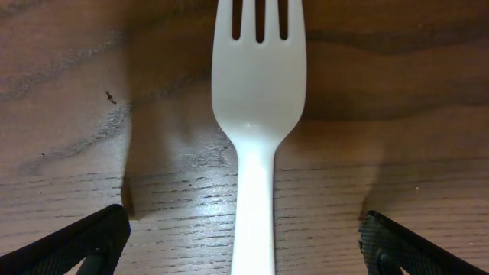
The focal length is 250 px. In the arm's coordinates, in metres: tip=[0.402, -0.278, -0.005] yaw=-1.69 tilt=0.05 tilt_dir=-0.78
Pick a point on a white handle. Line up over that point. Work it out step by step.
White handle: pixel (254, 258)
Going straight down, the gripper lands at: (241, 220)
Gap right in the image ≈ 0.006 m
Gap up in the image ≈ -0.021 m
Image right, in the arm's axes = (cos(yaw), sin(yaw)) = (cos(-1.69), sin(-1.69)) = (-0.119, -0.993)
Image up, in the arm's axes = (-sin(yaw), cos(yaw)) = (0.993, -0.119)
Move = gap right · image right + gap up · image up = 0.006 · (-0.119, -0.993) + (-0.021) · (0.993, -0.119) = (-0.022, -0.003) m
Target = tip + move = (0.402, -0.278) + (-0.022, -0.003) = (0.380, -0.281) m
Distance to move = √((-0.022)² + (-0.003)²) = 0.022 m
Lined up before the move (within 0.02 m)? 0.022 ≥ 0.02, so no
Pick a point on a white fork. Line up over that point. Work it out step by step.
White fork: pixel (258, 69)
Going straight down, the gripper lands at: (241, 220)
Gap right in the image ≈ 0.005 m
Gap up in the image ≈ 0.059 m
Image right, in the arm's axes = (cos(yaw), sin(yaw)) = (cos(-1.69), sin(-1.69)) = (-0.119, -0.993)
Image up, in the arm's axes = (-sin(yaw), cos(yaw)) = (0.993, -0.119)
Move = gap right · image right + gap up · image up = 0.005 · (-0.119, -0.993) + 0.059 · (0.993, -0.119) = (0.058, -0.012) m
Target = tip + move = (0.402, -0.278) + (0.058, -0.012) = (0.460, -0.290) m
Distance to move = √(0.058² + (-0.012)²) = 0.059 m
Lined up before the move (within 0.02 m)? 0.059 ≥ 0.02, so no
